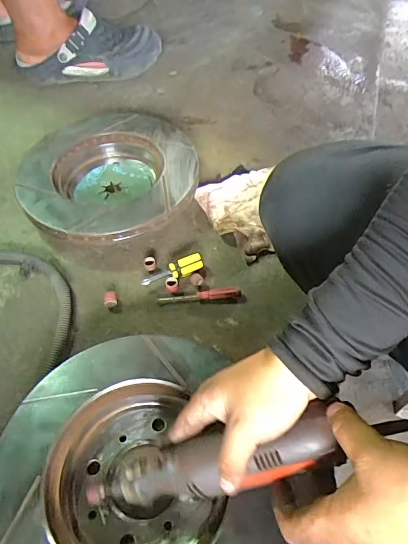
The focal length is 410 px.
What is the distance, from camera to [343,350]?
0.273 meters

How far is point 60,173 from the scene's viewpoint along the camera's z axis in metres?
0.614

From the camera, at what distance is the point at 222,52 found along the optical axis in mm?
869

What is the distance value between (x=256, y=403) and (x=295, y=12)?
99.9cm

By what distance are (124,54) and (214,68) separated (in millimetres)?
185

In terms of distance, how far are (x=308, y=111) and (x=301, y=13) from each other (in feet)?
1.295

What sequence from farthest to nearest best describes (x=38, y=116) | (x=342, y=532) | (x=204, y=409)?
(x=38, y=116) > (x=204, y=409) > (x=342, y=532)

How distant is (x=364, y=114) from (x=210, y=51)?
36.5 centimetres

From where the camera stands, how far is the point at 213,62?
85.1 cm

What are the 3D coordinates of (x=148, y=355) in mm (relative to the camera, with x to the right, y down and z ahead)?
(-56, 83, 407)

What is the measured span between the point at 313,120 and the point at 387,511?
25.25 inches

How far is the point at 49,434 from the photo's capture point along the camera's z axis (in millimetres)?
366

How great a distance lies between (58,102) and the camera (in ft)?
2.539

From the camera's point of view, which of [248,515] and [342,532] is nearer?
[342,532]

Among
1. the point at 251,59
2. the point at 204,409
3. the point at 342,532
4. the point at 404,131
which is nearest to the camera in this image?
the point at 342,532

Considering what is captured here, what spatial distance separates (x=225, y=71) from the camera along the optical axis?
0.836 m

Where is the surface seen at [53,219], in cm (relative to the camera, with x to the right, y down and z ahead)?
(-19.7, -6.9, 53.0)

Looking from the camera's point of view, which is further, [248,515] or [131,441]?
[131,441]

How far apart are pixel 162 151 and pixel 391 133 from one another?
722mm

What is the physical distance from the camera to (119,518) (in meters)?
0.355

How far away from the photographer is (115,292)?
0.507m

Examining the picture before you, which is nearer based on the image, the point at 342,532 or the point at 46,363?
the point at 342,532

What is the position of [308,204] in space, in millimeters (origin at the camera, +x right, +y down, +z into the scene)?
(98, -63, 380)
